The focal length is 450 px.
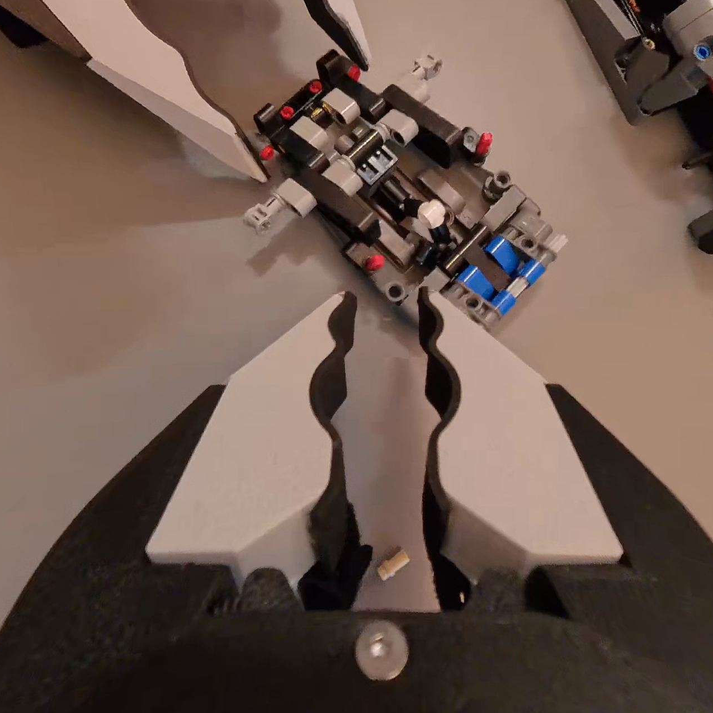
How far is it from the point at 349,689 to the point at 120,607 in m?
0.031

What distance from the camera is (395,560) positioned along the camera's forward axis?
0.558ft

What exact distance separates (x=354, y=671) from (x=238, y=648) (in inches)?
0.51

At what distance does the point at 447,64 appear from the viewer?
19.8cm

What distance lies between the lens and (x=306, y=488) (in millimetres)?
73

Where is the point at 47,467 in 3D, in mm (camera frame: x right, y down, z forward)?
(-112, 40, 176)

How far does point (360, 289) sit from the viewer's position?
0.186 metres

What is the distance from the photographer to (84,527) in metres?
0.070

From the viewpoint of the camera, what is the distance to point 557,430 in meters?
0.081

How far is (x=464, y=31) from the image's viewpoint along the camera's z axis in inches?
7.88

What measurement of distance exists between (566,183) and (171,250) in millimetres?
172

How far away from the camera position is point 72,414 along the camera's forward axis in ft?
0.586

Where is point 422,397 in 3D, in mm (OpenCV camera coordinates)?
(28, 16, 181)

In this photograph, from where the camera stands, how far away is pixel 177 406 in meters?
0.180

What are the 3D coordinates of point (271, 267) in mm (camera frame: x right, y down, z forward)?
(-34, -37, 187)
